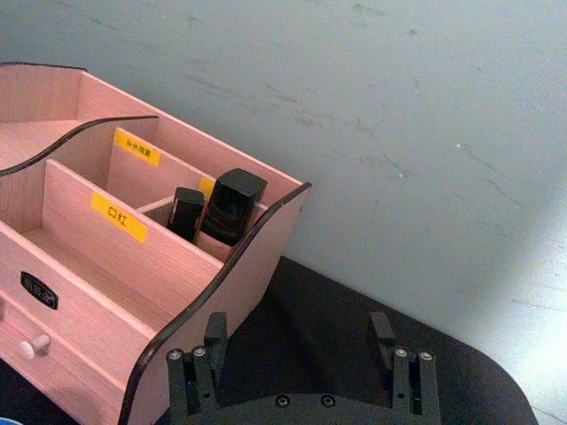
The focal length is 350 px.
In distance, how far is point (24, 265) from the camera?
19.7cm

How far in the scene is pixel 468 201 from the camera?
369 mm

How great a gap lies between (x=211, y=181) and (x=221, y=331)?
0.148 metres

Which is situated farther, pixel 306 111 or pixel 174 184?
pixel 306 111

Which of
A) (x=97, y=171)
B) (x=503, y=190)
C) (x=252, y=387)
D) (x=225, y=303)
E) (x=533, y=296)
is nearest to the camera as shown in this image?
(x=225, y=303)

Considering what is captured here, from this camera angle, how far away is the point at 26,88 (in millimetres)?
322

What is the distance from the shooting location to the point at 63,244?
267 mm

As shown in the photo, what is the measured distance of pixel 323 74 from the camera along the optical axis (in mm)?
365

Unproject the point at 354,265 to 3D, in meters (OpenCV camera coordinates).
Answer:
(0.091, 0.065, 0.433)

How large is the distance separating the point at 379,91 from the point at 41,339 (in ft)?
1.156

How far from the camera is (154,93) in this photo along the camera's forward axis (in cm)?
42.7

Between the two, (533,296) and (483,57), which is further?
(533,296)

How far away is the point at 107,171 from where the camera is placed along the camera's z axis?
0.311 m

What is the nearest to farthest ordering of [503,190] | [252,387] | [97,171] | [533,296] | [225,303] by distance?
[225,303], [252,387], [97,171], [503,190], [533,296]

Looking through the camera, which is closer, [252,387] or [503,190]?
[252,387]

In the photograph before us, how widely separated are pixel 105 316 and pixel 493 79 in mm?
372

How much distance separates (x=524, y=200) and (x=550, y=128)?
7.3 cm

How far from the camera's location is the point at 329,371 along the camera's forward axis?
0.312 m

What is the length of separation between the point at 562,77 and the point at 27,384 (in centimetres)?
48.0

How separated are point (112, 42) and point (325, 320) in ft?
1.344

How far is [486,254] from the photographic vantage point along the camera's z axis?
1.257 ft

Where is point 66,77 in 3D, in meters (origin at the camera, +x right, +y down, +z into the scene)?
(-0.218, -0.137, 0.349)

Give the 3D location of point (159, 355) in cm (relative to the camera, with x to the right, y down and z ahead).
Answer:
(-6.0, 7.1, 17.1)
